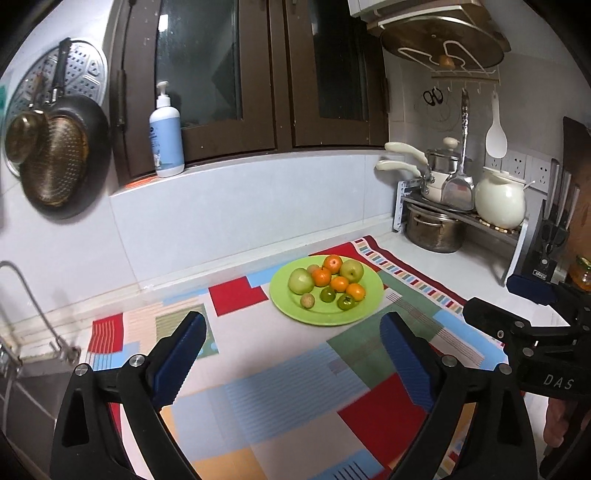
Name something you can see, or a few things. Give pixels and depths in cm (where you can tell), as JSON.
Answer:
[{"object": "white jar", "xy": [500, 201]}, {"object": "colourful patchwork mat", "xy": [280, 388], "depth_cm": 26.3}, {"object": "small tan fruit", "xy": [307, 301], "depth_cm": 39.3}, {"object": "soap bottle", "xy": [166, 137], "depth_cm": 32.3}, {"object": "knife block", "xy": [546, 250]}]

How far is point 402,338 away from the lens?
0.084 metres

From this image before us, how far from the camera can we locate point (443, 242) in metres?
0.530

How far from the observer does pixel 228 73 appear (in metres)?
0.373

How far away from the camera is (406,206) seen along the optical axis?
634mm

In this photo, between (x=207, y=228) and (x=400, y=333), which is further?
(x=207, y=228)

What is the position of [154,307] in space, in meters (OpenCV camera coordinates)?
(-0.285, 0.117, 0.396)

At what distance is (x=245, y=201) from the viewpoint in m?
0.444

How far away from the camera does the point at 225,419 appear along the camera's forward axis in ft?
0.714

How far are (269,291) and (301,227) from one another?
18.6 cm

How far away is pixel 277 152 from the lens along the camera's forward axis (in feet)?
1.645

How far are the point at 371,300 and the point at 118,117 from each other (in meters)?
0.605

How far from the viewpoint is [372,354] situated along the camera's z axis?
0.301 meters

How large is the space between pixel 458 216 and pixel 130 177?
2.493 feet

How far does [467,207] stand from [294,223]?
44.8 centimetres

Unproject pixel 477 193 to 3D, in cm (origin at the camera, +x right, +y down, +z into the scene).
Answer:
(45.4, -14.2, 41.0)

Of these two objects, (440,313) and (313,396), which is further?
(440,313)
